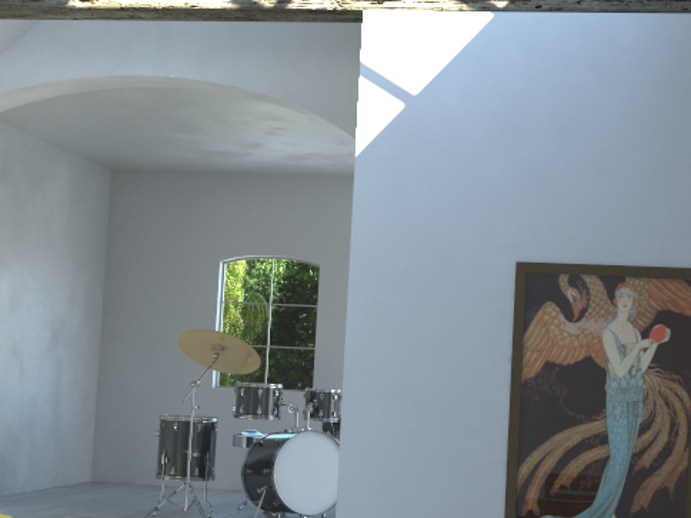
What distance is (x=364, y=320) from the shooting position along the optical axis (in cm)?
506

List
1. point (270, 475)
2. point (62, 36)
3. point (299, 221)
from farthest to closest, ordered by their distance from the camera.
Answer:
point (299, 221) → point (270, 475) → point (62, 36)

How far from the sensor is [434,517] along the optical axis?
16.1 feet

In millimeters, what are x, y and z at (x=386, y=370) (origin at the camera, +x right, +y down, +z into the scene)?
(163, 442, 5017)

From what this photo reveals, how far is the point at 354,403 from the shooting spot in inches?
198

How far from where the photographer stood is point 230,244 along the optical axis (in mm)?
11960

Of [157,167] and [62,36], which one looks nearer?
[62,36]

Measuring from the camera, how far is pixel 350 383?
5.04 m

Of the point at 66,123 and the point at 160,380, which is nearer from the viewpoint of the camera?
the point at 66,123

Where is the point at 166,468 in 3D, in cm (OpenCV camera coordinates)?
(-132, 156, 945)

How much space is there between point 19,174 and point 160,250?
195 cm

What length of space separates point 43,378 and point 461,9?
6919 millimetres

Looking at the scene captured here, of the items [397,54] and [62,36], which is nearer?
[397,54]

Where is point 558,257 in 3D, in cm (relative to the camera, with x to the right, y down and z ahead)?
(84, -1, 492)

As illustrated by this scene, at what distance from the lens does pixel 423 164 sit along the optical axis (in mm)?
5070

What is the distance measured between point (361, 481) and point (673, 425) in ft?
4.05

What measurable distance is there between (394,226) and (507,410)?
859 mm

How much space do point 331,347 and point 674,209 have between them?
7034 mm

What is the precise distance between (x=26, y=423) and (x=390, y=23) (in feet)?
21.8

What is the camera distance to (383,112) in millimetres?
5128

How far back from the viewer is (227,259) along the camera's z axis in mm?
11950

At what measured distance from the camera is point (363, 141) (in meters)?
5.13

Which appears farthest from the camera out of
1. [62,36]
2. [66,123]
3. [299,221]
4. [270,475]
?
[299,221]
